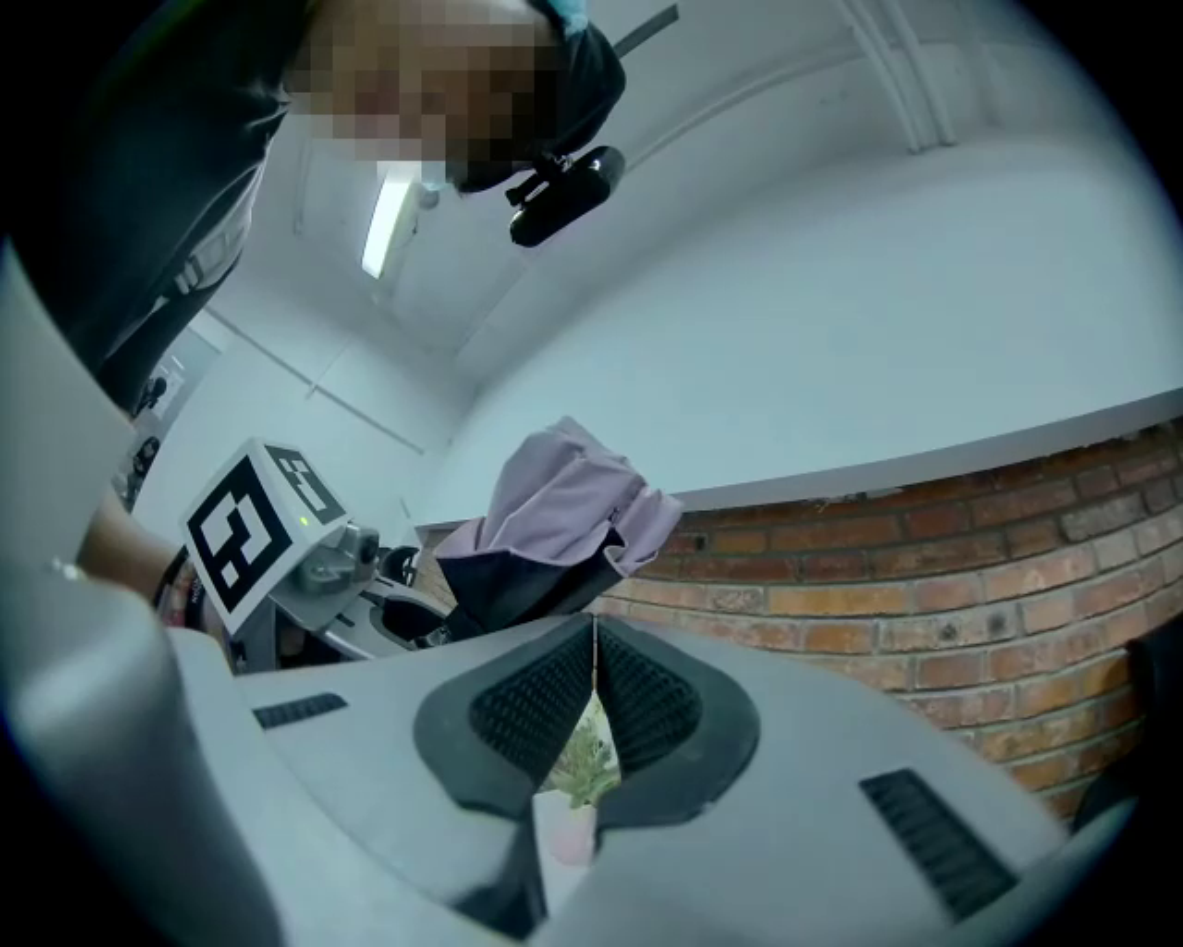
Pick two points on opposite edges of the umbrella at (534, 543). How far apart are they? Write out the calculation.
Actual size: about 7.2 cm
Opposite edges: (488, 507), (598, 594)
Apparent size = sqrt((598 - 488)^2 + (594 - 507)^2) = 140 px
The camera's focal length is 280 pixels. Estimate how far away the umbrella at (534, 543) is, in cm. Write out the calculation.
Distance from the camera = focal length * actual size / apparent size = 280 * 7.2 / 140 = 14.4 cm
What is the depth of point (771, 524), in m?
0.48
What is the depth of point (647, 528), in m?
0.15
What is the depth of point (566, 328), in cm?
175.8
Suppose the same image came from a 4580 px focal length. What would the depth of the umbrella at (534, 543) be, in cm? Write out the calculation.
Distance from the camera = focal length * actual size / apparent size = 4580 * 7.2 / 140 = 235.5 cm
